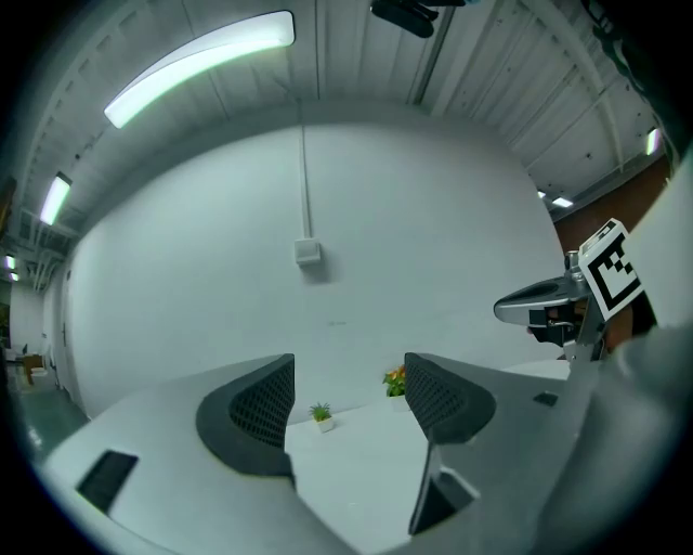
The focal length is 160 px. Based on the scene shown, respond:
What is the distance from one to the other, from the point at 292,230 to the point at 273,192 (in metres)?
0.23

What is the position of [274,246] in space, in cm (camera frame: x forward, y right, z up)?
(60.4, -28.8, 11.0)

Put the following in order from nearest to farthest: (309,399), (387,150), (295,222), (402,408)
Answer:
(402,408), (309,399), (295,222), (387,150)

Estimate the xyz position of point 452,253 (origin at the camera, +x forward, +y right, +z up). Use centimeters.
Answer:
(65.0, 46.1, 9.6)

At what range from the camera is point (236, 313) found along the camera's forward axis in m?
0.54

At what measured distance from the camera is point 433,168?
75.5cm

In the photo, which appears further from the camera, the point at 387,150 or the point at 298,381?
the point at 387,150

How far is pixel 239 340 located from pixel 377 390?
1.763 feet

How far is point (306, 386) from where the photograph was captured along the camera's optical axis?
0.50 metres

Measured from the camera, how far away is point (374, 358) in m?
0.54

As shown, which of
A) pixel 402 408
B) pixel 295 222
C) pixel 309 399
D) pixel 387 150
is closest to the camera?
pixel 402 408

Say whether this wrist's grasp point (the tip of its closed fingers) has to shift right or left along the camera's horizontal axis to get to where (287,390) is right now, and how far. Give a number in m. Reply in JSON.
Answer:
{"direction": "left", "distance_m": 0.040}

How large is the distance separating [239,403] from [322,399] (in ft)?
2.00

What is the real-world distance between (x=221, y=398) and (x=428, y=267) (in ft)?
2.29

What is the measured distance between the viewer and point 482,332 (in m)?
0.58

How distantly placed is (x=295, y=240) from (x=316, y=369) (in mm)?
486

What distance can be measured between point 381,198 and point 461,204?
0.45 metres

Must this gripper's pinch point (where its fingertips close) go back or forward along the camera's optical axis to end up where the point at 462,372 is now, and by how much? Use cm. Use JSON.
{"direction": "back", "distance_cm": 5.5}

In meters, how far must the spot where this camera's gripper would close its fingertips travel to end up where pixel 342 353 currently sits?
0.48

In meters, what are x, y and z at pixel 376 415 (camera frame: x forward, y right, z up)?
(0.429, 0.092, -0.458)

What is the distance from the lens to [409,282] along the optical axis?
609 millimetres

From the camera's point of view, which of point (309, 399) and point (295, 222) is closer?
point (309, 399)

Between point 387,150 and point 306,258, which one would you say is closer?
point 306,258

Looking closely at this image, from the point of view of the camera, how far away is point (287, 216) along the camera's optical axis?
0.63 m

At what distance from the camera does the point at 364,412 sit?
458mm

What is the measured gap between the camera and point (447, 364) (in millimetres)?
65

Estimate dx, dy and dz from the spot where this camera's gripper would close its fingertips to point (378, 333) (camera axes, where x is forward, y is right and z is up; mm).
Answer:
(451, 101, -158)
